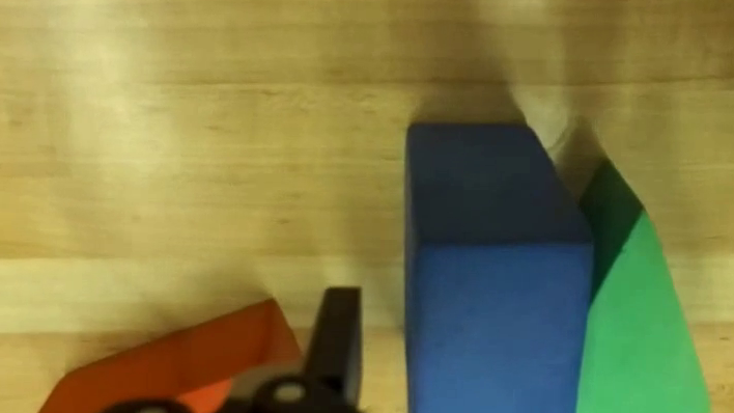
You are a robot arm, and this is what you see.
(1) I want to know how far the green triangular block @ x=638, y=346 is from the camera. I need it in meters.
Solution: Maybe 0.202 m.
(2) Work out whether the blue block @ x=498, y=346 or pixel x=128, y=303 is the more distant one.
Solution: That would be pixel x=128, y=303.
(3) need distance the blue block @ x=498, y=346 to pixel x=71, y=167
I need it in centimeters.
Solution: About 13.6 cm apart.
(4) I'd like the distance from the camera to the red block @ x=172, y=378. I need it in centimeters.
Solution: The depth is 22.0 cm.
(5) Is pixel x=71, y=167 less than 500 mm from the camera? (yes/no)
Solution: Yes
